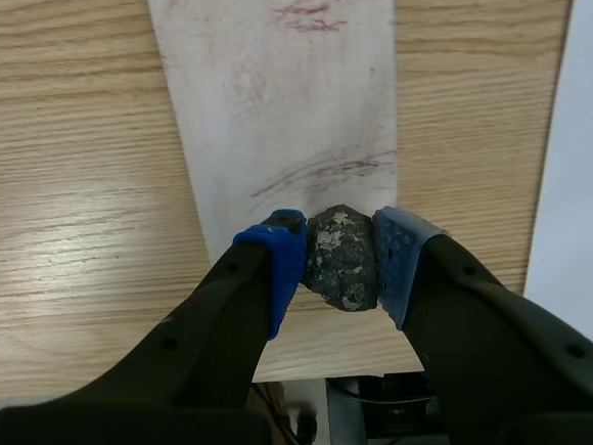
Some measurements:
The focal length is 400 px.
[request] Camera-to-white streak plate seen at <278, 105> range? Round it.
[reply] 10 centimetres
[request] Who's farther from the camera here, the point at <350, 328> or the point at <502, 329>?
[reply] The point at <350, 328>
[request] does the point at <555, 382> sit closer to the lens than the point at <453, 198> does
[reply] Yes
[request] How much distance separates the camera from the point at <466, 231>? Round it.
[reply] 14 centimetres
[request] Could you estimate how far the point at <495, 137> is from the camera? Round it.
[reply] 12 centimetres
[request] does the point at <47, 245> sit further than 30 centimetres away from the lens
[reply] No
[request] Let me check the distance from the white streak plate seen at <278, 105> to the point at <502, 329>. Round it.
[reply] 7 centimetres
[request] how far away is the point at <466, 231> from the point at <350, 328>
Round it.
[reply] 6 centimetres
